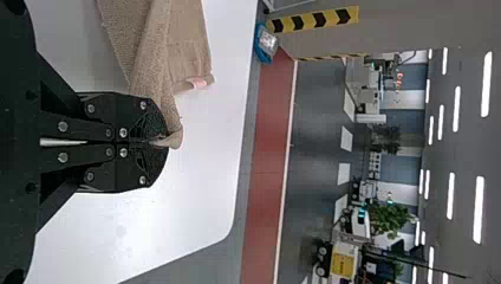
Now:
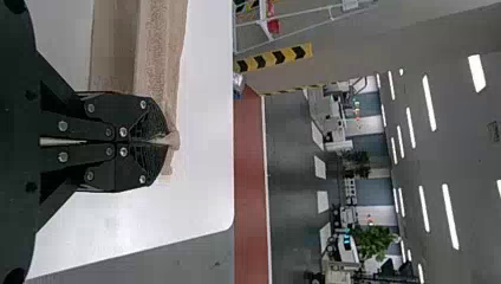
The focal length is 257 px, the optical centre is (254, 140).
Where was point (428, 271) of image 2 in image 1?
[439, 257]
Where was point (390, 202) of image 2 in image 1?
[415, 183]
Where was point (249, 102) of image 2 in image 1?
[281, 66]
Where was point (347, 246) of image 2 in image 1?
[361, 220]
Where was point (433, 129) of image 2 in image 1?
[483, 115]
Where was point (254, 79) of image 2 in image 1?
[289, 43]
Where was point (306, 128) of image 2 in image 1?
[338, 97]
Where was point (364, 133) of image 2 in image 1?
[401, 107]
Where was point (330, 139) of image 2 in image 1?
[362, 110]
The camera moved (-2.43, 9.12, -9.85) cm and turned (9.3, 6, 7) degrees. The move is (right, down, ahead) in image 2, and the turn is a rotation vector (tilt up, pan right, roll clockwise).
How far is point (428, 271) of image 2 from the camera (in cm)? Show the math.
In image 1: (439, 257)
Lens distortion: small
Corrected for the turn = (439, 257) rotated by (-9.3, -6, -7) degrees = (429, 278)
Shift in y = 278 - 271 = 7 px, too small to triangulate
Estimated depth: about 773.7 cm
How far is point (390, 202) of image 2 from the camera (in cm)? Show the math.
In image 1: (415, 183)
Lens distortion: small
Corrected for the turn = (415, 183) rotated by (-9.3, -6, -7) degrees = (391, 205)
Shift in y = 205 - 202 = 3 px, too small to triangulate
Estimated depth: about 1390.1 cm
